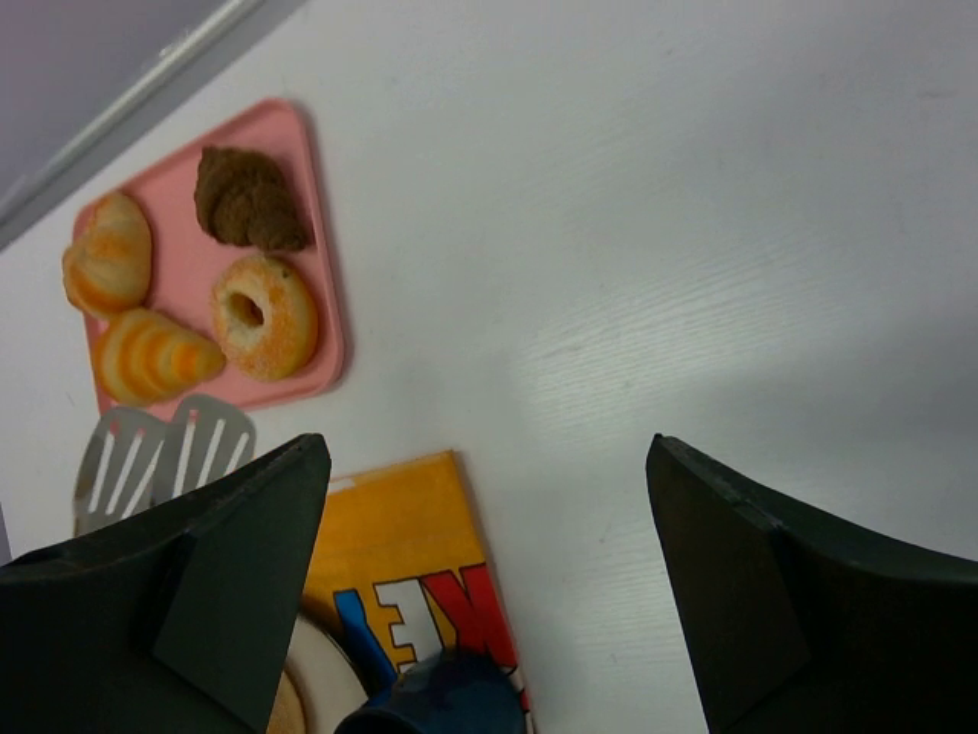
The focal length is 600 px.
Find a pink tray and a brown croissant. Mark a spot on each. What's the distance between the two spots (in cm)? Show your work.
Pink tray: at (314, 230), depth: about 43.0 cm
Brown croissant: at (248, 199), depth: about 41.1 cm
Gap across the image: about 4.4 cm
Depth gap = 43.0 - 41.1 = 1.9 cm
Distance = sqrt(gap across the image^2 + depth gap^2) = sqrt(4.4^2 + 1.9^2) = 4.8 cm
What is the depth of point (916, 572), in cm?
6.4
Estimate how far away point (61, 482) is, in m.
0.622
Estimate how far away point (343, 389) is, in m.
0.428
